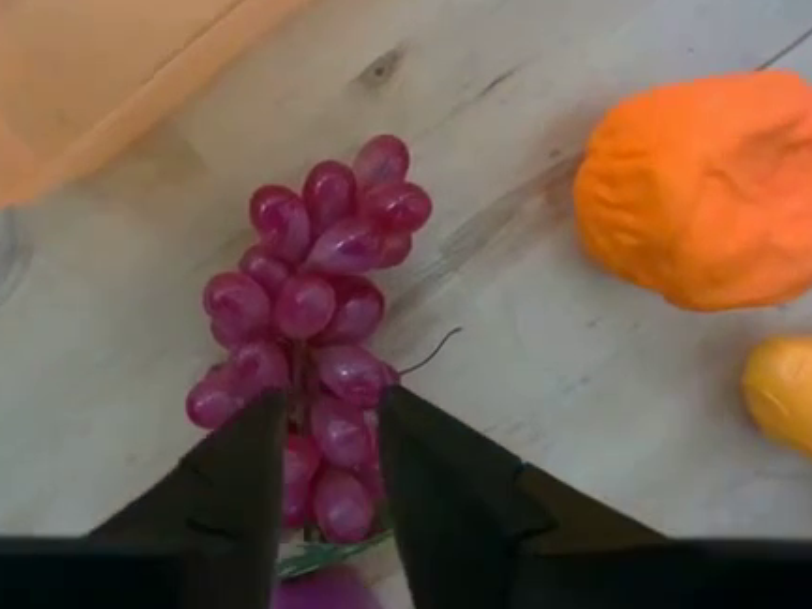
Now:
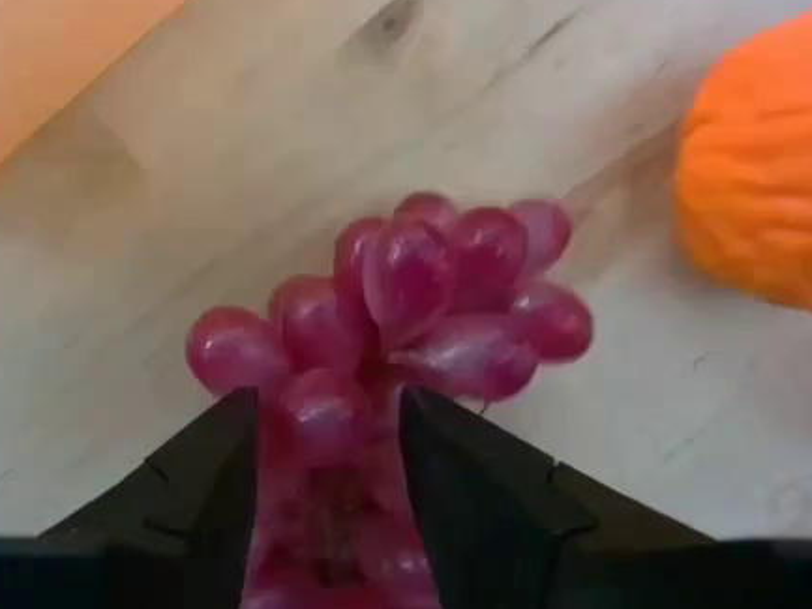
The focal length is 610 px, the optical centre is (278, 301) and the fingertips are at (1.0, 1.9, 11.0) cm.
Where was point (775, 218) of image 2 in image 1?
[618, 225]
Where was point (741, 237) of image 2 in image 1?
[602, 235]
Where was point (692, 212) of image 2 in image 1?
[579, 216]
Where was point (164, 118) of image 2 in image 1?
[221, 130]
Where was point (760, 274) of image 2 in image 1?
[613, 260]
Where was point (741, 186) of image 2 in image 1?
[602, 201]
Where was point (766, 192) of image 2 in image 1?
[613, 207]
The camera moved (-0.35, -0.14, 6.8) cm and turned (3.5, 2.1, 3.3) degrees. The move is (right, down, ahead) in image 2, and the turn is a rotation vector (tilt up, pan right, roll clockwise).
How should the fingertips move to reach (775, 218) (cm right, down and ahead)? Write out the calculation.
Match in image 1: (618, 225)
Lens distortion: small
Without the rotation = (618, 225) rotated by (-3.5, -2.1, -3.3) degrees = (583, 245)
Disparity in x = 583 − 775 = -192 px
Pixels from centre = 583 − 278 = 305 px
Depth = (focal length × move right − pixels from centre × move ahead) / disparity = (610 × (-0.35) − 305 × 6.8) / (-192) = (-213.5 − 2074) / (-192) = -2287.5 / (-192) = 11.9 cm
Right of the camera = (x − centre x) × depth / focal length = (775 − 278) × 11.9 / 610 = 9.7 cm
Down from the camera = (y − centre y) × depth / focal length = (218 − 301) × 11.9 / 610 = -1.6 cm
From the fingertips = (right, down, depth) − fingertips = (9.7, -1.6, 11.9) − (1.0, 1.9, 11.0) = (8.7, -3.5, 0.9) cm
Is that point where the fingertips would close? no
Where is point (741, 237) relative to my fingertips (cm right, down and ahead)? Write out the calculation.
Match in image 1: (602, 235)
Lens distortion: small
Without the rotation = (602, 235) rotated by (-3.5, -2.1, -3.3) degrees = (569, 256)
Disparity in x = 569 − 741 = -172 px
Pixels from centre = 569 − 278 = 291 px
Depth = (focal length × move right − pixels from centre × move ahead) / disparity = (610 × (-0.35) − 291 × 6.8) / (-172) = (-213.5 − 1978.8) / (-172) = -2192.3 / (-172) = 12.7 cm
Right of the camera ≈ 9.8 cm
Down from the camera ≈ -1.4 cm
From the fingertips = (right, down, depth) − fingertips = (9.8, -1.4, 12.7) − (1.0, 1.9, 11.0) = (8.8, -3.3, 1.7) cm
Is that point where the fingertips would close? no
